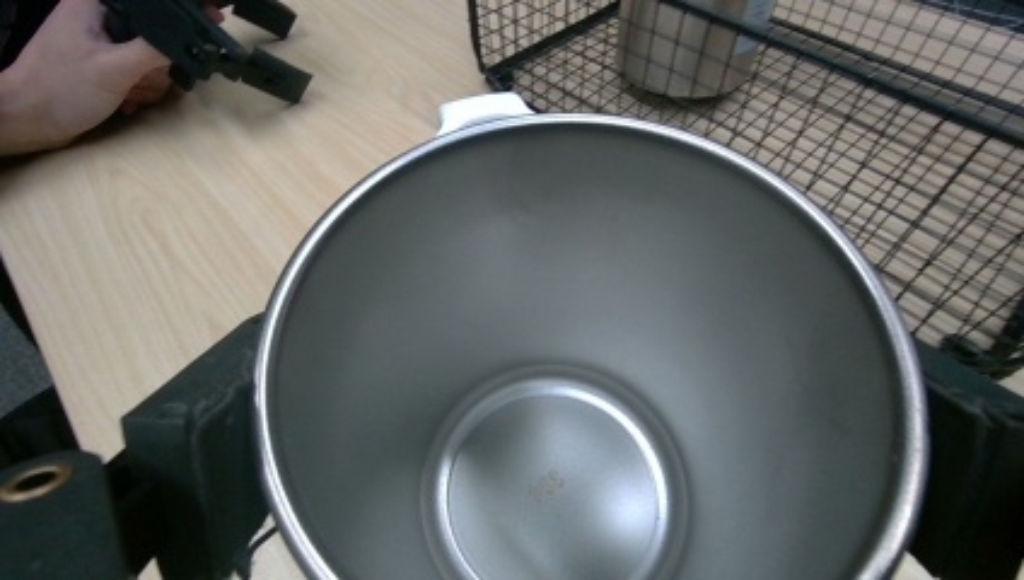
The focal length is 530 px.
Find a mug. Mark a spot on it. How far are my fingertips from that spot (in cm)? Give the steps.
Where the fingertips would meet: at (552, 320), depth ≈ 11.2 cm
Mug: at (580, 363), depth ≈ 11.1 cm
Ahead = object depth - fingertip depth = 11.1 - 11.2 = -0.1 cm
Right of the fingertips ≈ 0.6 cm
Down from the fingertips ≈ 0.9 cm
Distance = √(ahead² + right² + down²) = √((-0.1)² + 0.6² + 0.9²) = 1.1 cm
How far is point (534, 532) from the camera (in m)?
0.098
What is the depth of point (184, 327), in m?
0.261
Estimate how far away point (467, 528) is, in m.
0.099
